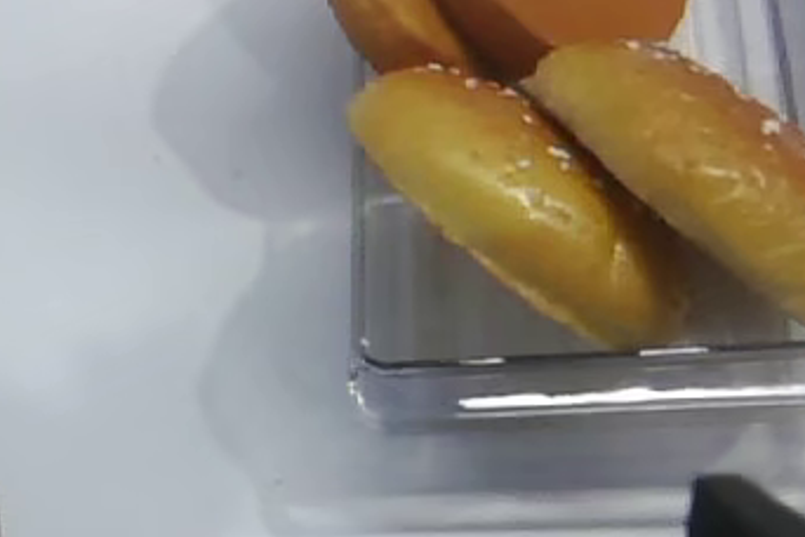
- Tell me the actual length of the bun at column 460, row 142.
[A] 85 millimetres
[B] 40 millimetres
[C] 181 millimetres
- [A]
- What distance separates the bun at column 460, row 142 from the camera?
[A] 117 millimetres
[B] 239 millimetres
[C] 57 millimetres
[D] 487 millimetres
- [B]
